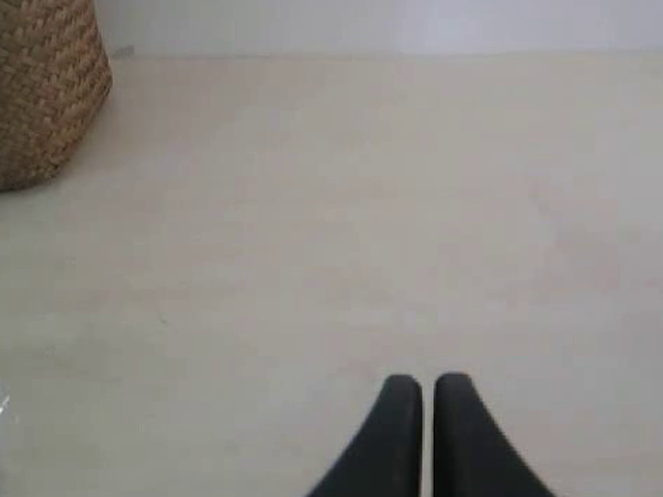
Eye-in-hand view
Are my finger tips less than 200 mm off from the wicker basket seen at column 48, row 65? nope
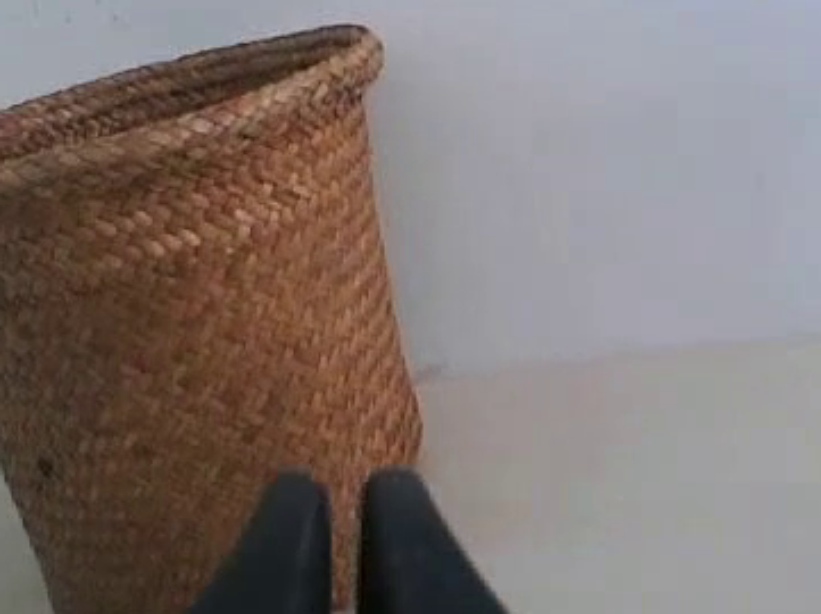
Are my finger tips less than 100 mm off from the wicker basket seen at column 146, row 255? nope
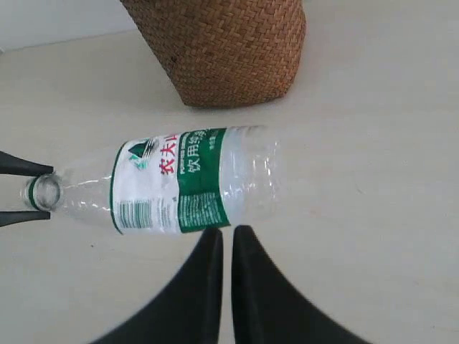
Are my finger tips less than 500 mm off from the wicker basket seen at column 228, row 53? yep
